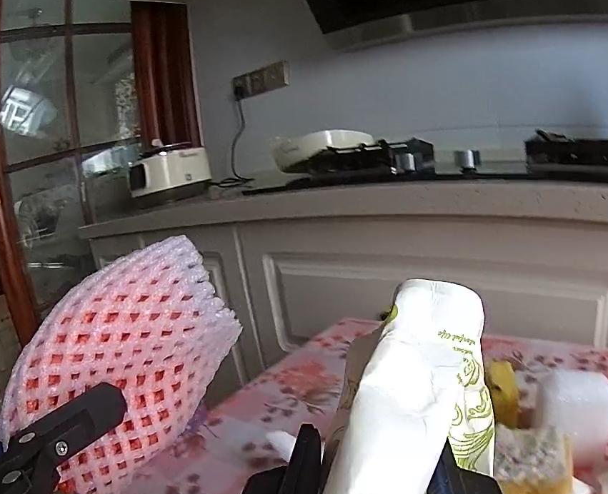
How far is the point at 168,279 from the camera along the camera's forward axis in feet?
0.562

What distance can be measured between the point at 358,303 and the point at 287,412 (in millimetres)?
301

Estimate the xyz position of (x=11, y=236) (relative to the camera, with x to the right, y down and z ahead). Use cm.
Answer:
(-98.4, -8.5, 124.9)

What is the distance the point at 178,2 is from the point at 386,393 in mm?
1941

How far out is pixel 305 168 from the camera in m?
1.080

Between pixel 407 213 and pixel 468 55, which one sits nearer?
pixel 407 213

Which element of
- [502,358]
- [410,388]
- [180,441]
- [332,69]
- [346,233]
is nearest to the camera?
[410,388]

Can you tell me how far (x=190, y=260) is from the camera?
175 millimetres

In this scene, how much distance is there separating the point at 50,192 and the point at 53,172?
0.237 feet

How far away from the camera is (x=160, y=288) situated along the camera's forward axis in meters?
0.170

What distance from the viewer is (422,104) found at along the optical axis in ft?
3.752

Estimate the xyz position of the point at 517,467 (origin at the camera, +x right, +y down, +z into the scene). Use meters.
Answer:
(0.137, 0.140, 0.235)

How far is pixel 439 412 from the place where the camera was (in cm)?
8.5

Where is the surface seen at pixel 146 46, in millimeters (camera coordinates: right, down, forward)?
(-662, -840, 1604)

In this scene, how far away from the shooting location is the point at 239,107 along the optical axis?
5.165 ft

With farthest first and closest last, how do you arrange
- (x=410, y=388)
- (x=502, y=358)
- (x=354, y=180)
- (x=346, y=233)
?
1. (x=354, y=180)
2. (x=346, y=233)
3. (x=502, y=358)
4. (x=410, y=388)

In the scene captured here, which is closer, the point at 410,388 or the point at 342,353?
the point at 410,388

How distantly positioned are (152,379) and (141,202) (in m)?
1.371

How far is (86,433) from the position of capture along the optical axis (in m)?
0.139

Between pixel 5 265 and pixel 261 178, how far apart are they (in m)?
0.923

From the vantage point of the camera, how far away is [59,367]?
6.03 inches

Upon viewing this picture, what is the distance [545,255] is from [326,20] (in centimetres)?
91.9

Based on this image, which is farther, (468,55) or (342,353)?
(468,55)
